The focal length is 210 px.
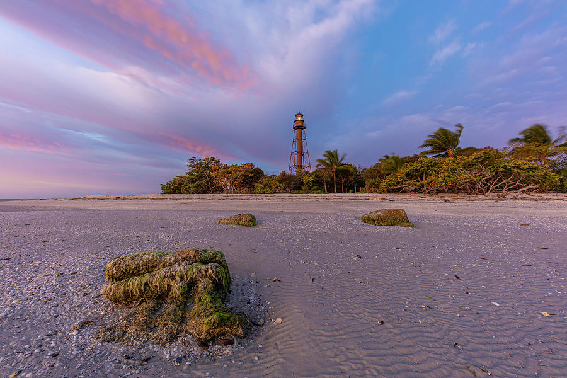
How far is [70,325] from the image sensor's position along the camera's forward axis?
220 centimetres

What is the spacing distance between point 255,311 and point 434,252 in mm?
4048

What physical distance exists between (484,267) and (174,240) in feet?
21.7

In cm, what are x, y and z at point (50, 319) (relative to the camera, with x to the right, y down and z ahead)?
(-259, 144, 228)

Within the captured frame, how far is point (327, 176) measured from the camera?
3231cm

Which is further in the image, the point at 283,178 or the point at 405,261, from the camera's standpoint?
the point at 283,178

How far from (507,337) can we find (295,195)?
76.7 feet

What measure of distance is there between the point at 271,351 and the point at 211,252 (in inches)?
65.7

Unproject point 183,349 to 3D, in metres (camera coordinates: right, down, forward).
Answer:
(-0.96, 1.53, 1.95)

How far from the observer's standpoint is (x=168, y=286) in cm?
266

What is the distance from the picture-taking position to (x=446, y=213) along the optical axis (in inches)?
405

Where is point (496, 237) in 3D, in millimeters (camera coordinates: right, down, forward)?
(5724, 1311, 5512)

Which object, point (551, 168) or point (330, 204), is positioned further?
point (551, 168)

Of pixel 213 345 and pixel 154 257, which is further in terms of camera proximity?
pixel 154 257

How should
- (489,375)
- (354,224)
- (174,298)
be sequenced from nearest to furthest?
(489,375), (174,298), (354,224)

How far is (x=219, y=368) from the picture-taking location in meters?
1.77

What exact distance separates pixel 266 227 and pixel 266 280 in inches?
149

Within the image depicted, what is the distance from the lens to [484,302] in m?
2.62

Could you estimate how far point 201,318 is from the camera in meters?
2.18

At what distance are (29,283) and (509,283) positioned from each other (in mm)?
7101

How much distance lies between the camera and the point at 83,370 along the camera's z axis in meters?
1.67

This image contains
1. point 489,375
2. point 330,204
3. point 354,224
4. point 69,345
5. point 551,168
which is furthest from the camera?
point 551,168

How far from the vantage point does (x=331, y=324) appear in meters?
2.29
